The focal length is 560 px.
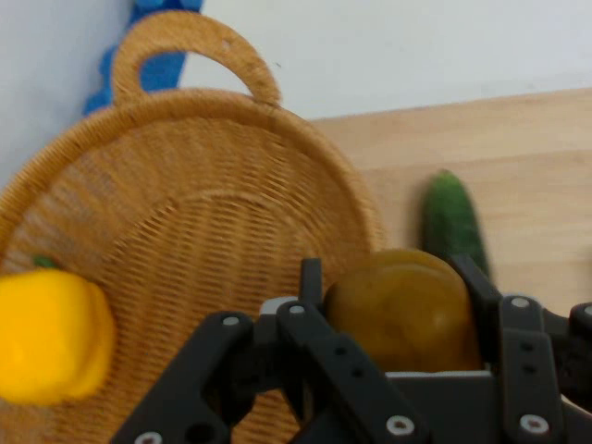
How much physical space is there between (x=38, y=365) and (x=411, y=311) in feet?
0.783

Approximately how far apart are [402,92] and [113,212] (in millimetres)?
220

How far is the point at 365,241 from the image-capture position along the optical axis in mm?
287

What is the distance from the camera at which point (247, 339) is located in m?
0.139

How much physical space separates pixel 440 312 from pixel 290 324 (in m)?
0.043

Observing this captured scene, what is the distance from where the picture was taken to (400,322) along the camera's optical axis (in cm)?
15.2

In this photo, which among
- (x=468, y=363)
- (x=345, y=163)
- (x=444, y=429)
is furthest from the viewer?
(x=345, y=163)

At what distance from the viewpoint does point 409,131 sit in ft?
1.233

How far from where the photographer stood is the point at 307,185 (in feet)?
1.170

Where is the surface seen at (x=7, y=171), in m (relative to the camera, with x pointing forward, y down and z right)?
(0.494, -0.044, -0.252)

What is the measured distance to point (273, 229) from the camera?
1.215 feet

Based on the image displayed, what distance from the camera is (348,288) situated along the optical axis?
167 mm

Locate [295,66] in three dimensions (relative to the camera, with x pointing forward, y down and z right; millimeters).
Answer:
(427, -118, -1)

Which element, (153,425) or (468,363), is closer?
(153,425)

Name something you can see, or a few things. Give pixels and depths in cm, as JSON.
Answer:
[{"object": "basket", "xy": [186, 194], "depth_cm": 39.5}, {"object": "bright yellow bell pepper", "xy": [51, 337], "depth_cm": 31.3}]

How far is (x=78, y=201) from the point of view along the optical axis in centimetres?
38.1

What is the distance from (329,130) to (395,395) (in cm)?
30.4

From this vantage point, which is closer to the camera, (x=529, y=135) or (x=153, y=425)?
(x=153, y=425)
